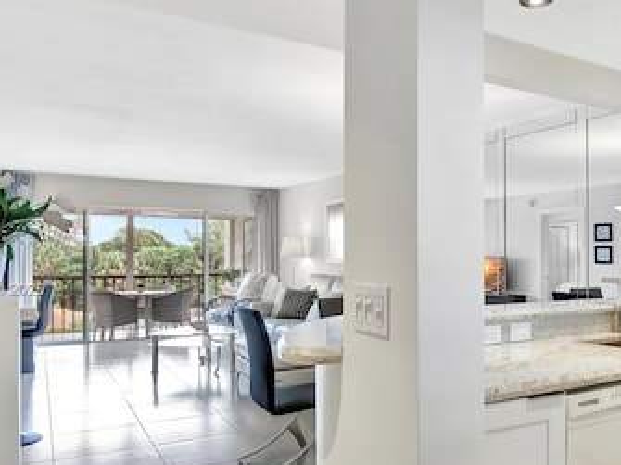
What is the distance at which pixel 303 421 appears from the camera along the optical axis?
4.35m

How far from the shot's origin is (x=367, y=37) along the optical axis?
5.20ft

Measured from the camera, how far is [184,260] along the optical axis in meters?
9.64

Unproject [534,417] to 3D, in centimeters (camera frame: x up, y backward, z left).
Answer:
(-56, -164, -67)

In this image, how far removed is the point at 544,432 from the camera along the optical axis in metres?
1.65

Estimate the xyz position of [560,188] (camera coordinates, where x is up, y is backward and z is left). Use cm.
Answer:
(28, -348, -156)

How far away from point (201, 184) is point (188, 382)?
430 cm

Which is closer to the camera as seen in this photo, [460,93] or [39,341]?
[460,93]

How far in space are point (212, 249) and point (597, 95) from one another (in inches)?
300

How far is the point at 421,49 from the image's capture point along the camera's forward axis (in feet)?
4.51

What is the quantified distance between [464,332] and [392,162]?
455 millimetres

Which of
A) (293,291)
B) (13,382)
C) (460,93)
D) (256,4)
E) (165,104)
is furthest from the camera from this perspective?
(293,291)

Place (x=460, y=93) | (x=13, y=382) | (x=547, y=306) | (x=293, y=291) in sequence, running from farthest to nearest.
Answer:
1. (x=293, y=291)
2. (x=13, y=382)
3. (x=547, y=306)
4. (x=460, y=93)

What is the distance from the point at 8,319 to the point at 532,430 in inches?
108

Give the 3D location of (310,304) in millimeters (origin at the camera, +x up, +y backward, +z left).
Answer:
(-881, -7041, -25)

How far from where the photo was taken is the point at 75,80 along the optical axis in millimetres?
4291

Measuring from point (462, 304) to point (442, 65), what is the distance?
0.57 meters

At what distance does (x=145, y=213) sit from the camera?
367 inches

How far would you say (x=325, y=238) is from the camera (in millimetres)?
8521

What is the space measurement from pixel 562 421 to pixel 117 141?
220 inches

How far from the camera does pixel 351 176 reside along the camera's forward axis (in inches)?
64.6

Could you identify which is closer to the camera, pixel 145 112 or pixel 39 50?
pixel 39 50
